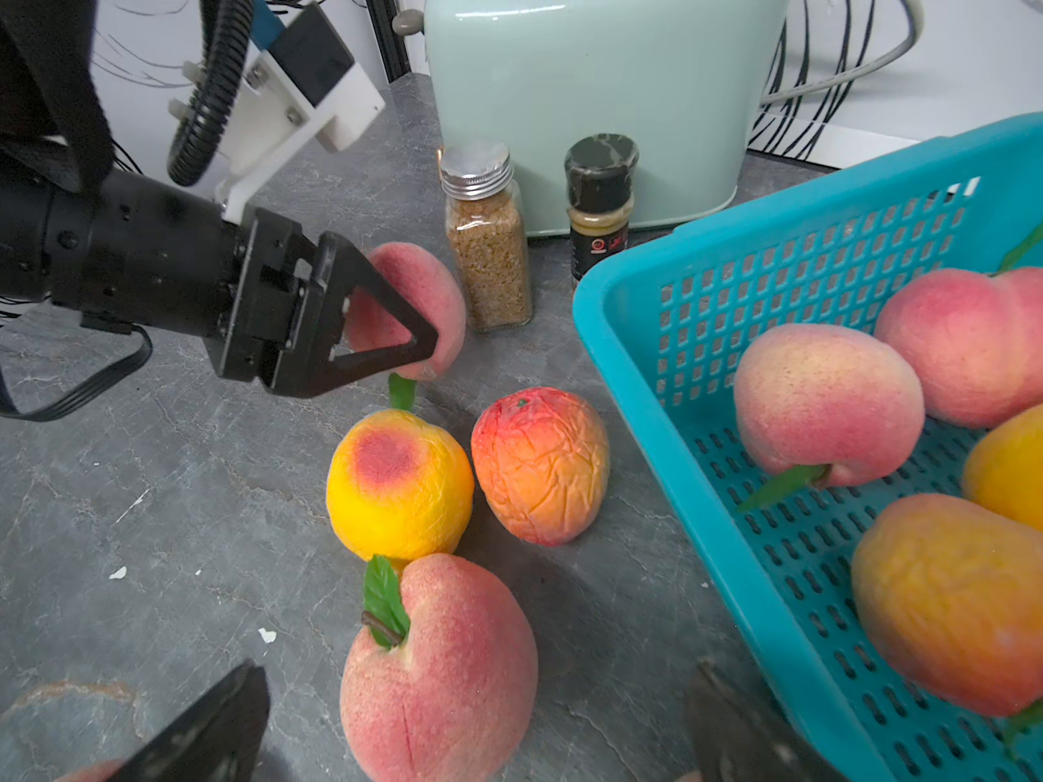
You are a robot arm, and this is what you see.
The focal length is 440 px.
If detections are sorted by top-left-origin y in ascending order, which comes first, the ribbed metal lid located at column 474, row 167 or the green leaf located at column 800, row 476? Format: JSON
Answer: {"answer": "the ribbed metal lid"}
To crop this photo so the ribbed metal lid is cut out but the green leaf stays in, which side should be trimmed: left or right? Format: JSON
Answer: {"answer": "left"}
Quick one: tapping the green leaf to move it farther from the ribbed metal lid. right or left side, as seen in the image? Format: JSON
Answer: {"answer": "left"}
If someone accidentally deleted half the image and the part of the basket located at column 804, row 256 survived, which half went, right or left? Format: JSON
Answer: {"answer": "left"}
